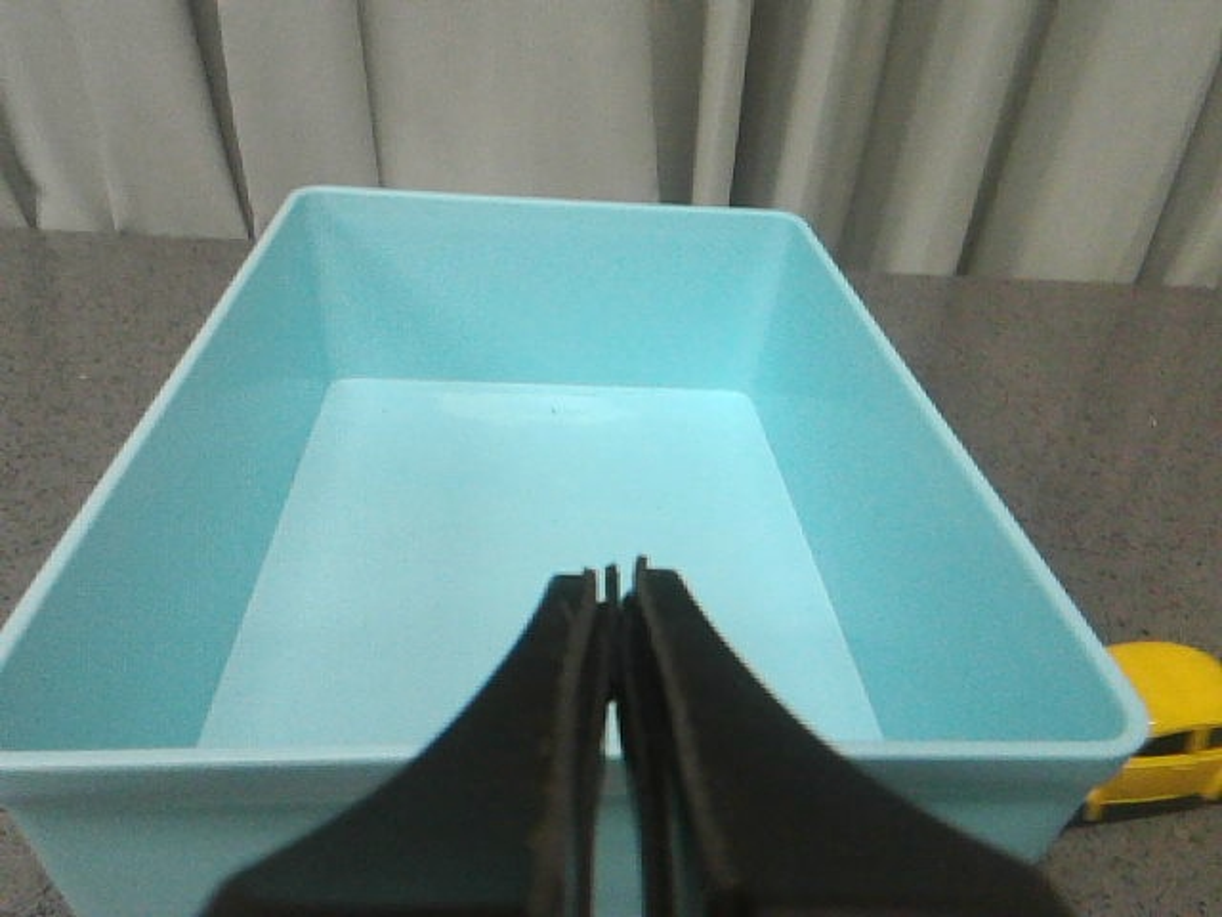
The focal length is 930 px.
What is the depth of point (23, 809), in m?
0.176
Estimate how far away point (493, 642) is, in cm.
33.3
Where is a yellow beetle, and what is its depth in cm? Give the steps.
Position in the image: (1177, 679)
Endpoints: (1152, 642), (1152, 801)
Size in the image = 801 - 642 = 159 px
Real size ≈ 4.8 cm
Distance from the camera = focal length * real size / size in the image = 930 * 4.8 / 159 = 28.1 cm
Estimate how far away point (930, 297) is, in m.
0.636
